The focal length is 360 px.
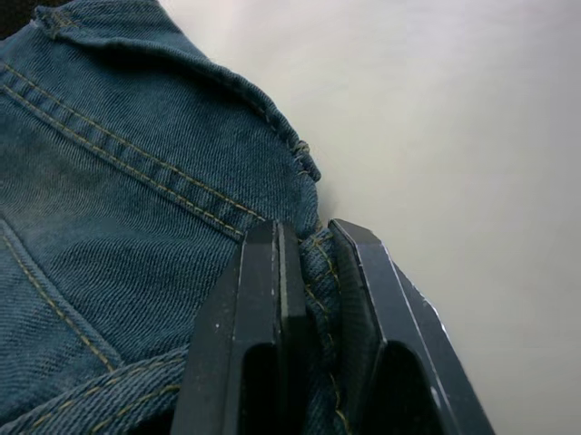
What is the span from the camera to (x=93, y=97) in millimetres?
132

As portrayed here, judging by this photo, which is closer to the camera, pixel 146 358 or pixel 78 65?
pixel 146 358

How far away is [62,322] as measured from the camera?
9.0cm

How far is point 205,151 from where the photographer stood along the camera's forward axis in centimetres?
11.5

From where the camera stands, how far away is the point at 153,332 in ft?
0.280

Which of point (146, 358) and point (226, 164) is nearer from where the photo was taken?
point (146, 358)

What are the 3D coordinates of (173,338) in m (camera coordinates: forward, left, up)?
(0.084, 0.028, -0.029)

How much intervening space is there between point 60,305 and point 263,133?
75mm

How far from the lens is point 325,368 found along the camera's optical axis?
2.88 inches

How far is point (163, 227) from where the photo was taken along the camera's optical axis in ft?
0.350

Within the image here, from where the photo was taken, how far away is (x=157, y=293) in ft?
0.303

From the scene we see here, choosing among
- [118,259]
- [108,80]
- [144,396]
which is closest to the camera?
[144,396]

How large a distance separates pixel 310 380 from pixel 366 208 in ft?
0.209

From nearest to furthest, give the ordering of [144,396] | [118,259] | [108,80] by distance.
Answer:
[144,396]
[118,259]
[108,80]

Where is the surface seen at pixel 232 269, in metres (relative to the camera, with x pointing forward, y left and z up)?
(0.069, 0.011, -0.010)

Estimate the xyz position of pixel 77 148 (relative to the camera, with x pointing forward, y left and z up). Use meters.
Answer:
(0.125, 0.075, 0.024)

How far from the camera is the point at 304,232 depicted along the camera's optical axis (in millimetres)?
95

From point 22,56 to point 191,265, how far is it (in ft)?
0.407

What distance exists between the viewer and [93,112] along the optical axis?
12.9cm

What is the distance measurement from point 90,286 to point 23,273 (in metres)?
0.028

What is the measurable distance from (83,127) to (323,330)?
11.2 cm

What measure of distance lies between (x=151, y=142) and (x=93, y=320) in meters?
0.059

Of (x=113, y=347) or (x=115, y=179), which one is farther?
(x=115, y=179)
